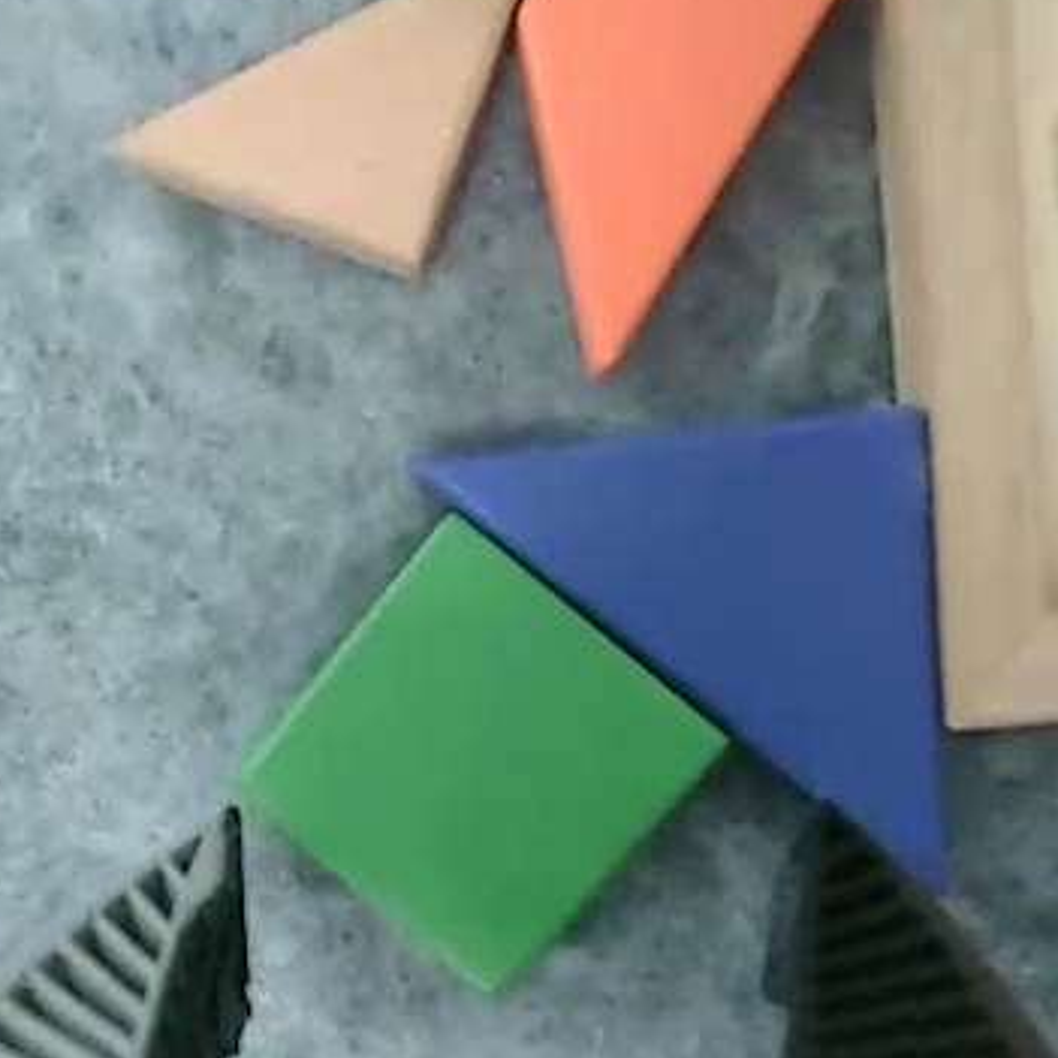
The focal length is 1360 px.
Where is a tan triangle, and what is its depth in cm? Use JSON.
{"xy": [330, 143], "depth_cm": 13.3}
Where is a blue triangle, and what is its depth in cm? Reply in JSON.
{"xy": [752, 559], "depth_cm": 13.1}
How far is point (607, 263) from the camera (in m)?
0.131
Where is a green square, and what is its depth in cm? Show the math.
Position in the image: (477, 761)
Edges: (367, 897), (591, 624)
Apparent size = √((591 − 367)² + (897 − 624)²) = 353 px
Physical size ≈ 3.5 cm
Distance from the camera = focal length × physical size / apparent size = 1360 × 3.5 / 353 = 13.5 cm
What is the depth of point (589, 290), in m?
0.132
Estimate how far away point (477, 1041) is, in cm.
14.7
